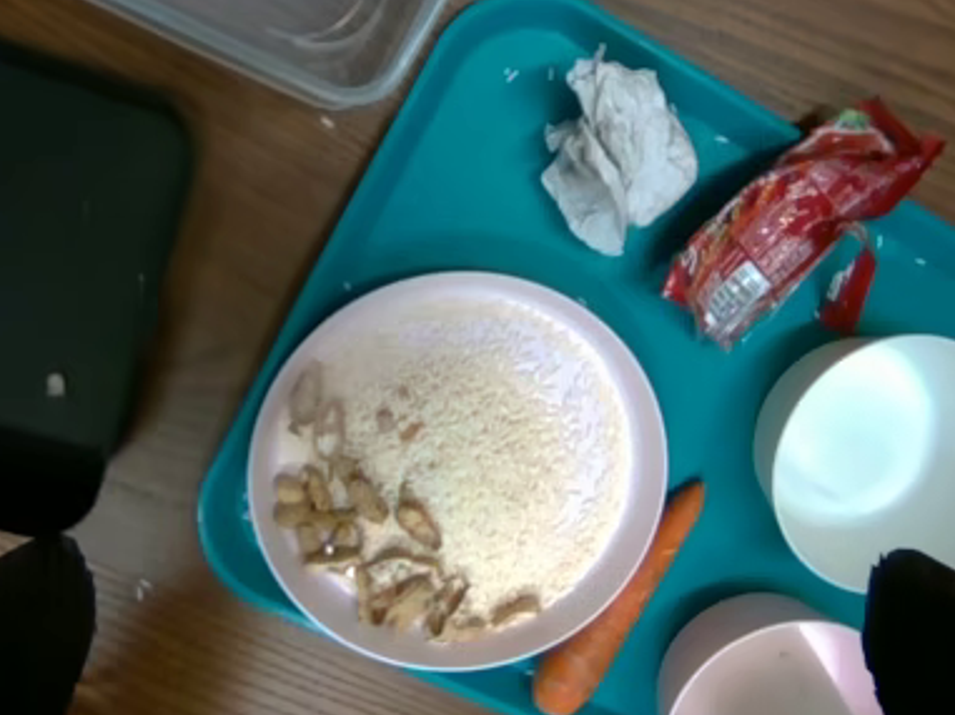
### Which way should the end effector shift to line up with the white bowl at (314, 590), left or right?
Left

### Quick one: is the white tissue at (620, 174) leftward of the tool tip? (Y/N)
N

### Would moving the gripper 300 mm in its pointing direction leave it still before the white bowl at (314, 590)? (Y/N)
N

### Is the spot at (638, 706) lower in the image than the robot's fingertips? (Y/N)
Y

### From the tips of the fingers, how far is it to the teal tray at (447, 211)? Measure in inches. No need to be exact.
11 in

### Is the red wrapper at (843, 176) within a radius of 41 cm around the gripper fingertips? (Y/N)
Y

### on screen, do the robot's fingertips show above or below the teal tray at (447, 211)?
Below

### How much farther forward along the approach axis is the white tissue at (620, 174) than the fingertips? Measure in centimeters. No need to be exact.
25 cm

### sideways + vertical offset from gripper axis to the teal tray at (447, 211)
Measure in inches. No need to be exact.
Left by 1 in and down by 2 in

